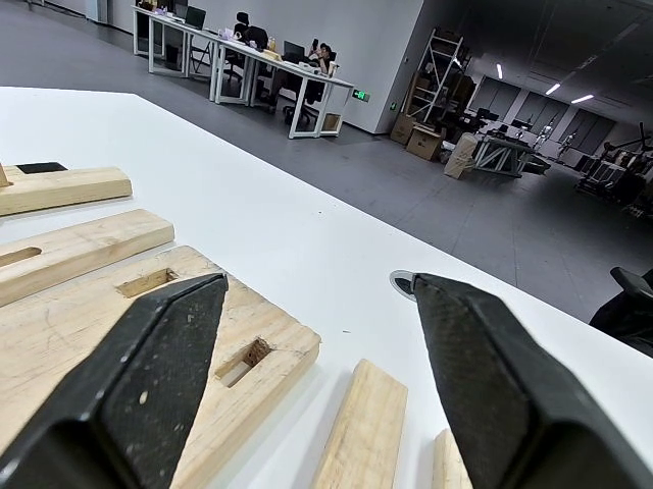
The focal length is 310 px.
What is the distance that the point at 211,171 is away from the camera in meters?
0.453

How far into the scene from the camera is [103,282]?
19.5cm

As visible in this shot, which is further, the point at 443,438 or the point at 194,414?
the point at 443,438

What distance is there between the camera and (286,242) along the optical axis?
0.353 metres

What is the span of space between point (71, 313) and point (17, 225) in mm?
149

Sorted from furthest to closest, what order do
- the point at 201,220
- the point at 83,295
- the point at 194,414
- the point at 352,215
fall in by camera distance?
the point at 352,215, the point at 201,220, the point at 83,295, the point at 194,414

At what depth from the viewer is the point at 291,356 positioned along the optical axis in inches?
7.57

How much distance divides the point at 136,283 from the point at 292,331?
0.108 metres

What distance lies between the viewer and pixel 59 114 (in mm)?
463

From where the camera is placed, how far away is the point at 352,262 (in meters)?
0.358

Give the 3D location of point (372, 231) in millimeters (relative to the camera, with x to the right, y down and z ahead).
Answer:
(72, -47, 441)

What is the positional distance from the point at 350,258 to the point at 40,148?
0.393 metres

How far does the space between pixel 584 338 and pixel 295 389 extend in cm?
36.5

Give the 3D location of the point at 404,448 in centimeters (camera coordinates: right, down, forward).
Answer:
(5.2, 11.5, 19.4)

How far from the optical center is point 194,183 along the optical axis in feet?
1.326

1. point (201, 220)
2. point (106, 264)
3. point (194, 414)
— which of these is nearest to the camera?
point (194, 414)

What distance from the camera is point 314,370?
221 mm

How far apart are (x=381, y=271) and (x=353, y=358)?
142mm

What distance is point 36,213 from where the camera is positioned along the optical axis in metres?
0.272

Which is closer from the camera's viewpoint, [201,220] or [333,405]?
[333,405]

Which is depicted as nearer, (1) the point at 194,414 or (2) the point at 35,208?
(1) the point at 194,414

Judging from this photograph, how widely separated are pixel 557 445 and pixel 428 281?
51mm

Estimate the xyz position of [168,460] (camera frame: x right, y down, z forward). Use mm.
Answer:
(-34, 43, 68)
